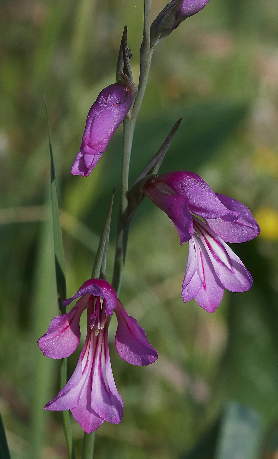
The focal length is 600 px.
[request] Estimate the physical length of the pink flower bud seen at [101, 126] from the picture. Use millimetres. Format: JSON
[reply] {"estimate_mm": 29}
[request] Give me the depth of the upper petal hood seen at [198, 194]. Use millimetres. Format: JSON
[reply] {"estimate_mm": 176}
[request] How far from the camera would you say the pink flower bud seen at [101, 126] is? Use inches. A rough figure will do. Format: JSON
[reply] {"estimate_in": 7}
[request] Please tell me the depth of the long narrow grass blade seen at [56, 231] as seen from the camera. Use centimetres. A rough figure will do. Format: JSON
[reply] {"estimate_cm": 19}
